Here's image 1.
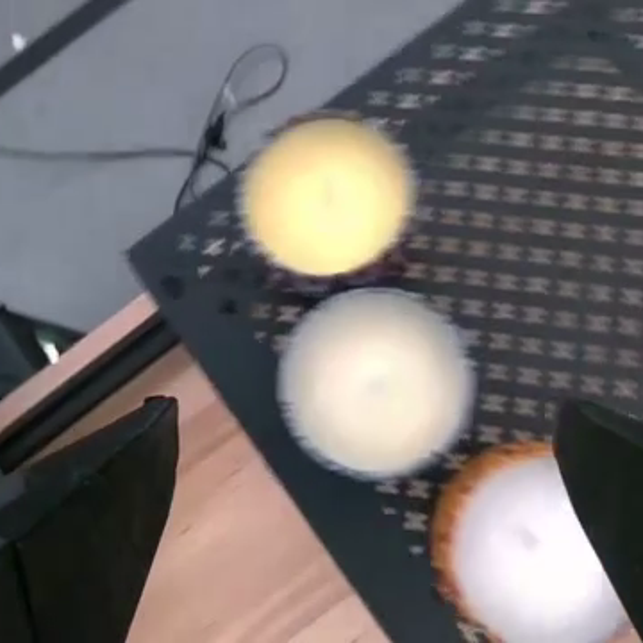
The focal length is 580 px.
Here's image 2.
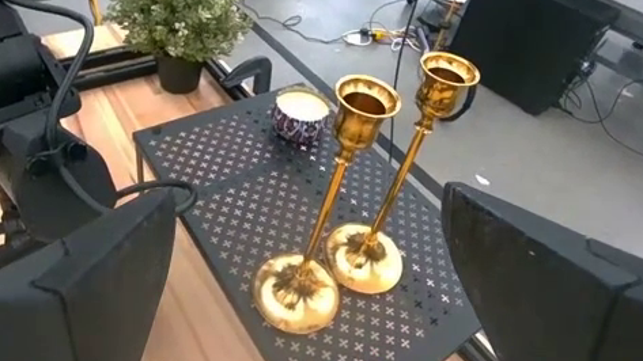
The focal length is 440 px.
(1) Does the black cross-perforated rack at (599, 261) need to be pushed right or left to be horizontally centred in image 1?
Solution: left
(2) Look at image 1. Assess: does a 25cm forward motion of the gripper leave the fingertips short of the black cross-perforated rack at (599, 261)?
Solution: no
